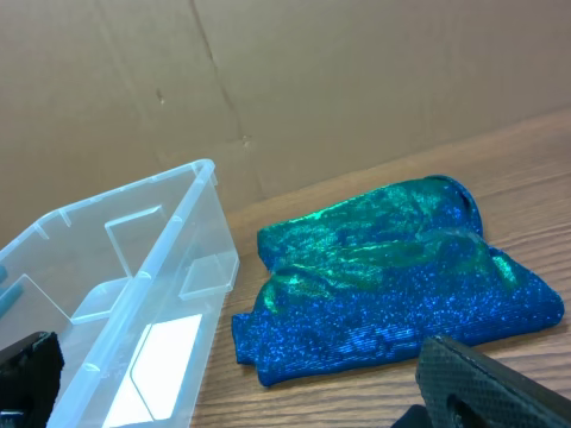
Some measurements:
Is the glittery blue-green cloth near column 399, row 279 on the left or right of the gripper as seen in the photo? right
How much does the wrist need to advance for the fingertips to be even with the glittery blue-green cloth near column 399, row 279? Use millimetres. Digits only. 201
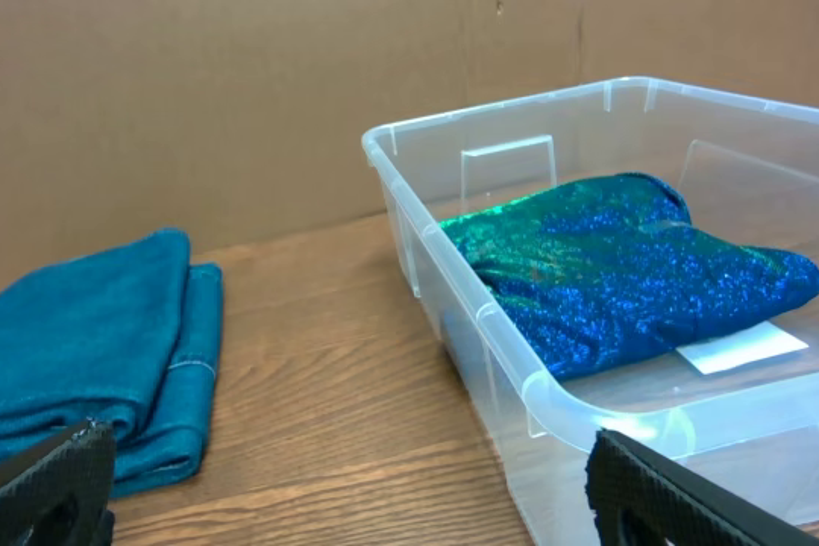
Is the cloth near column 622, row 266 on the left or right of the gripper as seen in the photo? right
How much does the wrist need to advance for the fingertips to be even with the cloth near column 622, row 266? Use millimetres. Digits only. 239
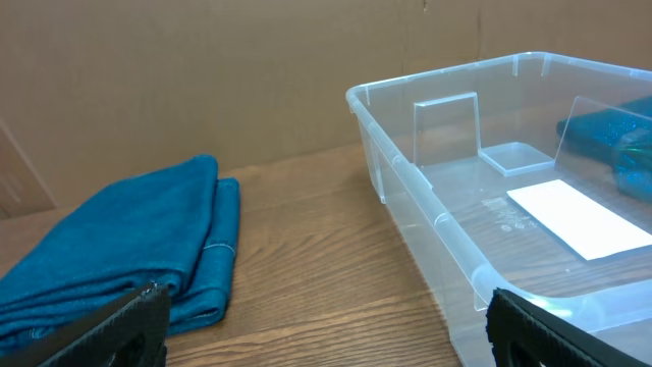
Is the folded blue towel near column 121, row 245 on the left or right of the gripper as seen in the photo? left
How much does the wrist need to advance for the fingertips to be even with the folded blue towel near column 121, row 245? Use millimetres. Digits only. 221
